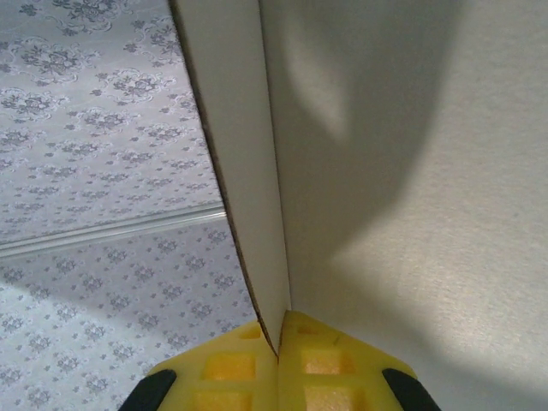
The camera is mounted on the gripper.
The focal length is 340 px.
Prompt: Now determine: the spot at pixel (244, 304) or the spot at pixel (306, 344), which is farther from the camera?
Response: the spot at pixel (244, 304)

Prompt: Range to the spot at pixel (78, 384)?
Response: 76.4 cm

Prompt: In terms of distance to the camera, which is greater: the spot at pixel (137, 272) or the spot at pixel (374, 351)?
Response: the spot at pixel (137, 272)

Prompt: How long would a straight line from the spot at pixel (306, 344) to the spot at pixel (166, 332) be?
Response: 81.7 cm

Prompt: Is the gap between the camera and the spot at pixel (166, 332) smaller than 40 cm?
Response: no

